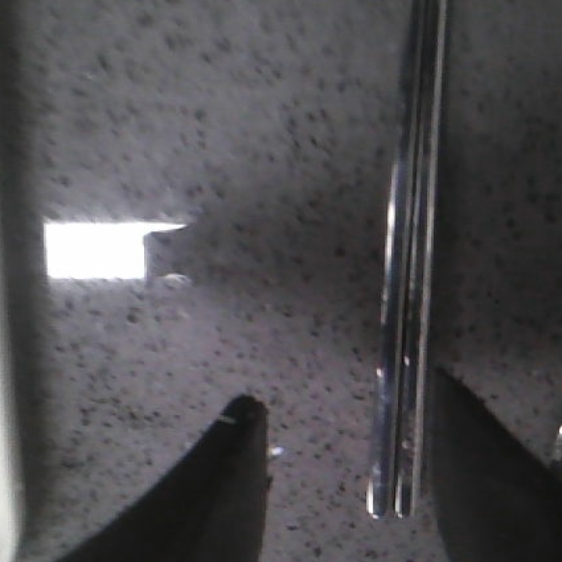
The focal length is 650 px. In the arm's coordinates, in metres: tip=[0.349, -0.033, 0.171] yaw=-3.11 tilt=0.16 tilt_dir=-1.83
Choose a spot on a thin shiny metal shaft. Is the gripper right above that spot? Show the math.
Thin shiny metal shaft: pixel (405, 311)
Spot straight below the gripper: (345, 339)
Error right in the image ~ 0.016 m
Error up in the image ~ 0.007 m
Image right, in the arm's axes = (cos(yaw), sin(yaw)) = (cos(-3.11), sin(-3.11)) = (-1.000, -0.032)
Image up, in the arm's axes = (-sin(yaw), cos(yaw)) = (0.032, -1.000)
Move = error right * image right + error up * image up = 0.016 * (-1.000, -0.032) + 0.007 * (0.032, -1.000) = (-0.016, -0.008) m
Goal = tip + move = (0.349, -0.033) + (-0.016, -0.008) = (0.333, -0.041) m
Length of the move = sqrt((-0.016)**2 + (-0.008)**2) = 0.018 m
Lined up (within 0.02 m)? 0.018 < 0.02, so yes
